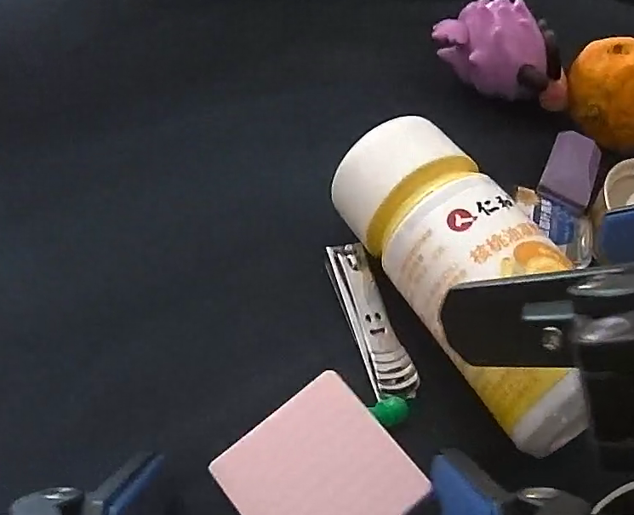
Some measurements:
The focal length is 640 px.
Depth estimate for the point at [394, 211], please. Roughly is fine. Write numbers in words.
One hundred ninety millimetres
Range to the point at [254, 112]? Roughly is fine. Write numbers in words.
Two hundred sixty-one millimetres
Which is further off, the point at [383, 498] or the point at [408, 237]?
The point at [408, 237]
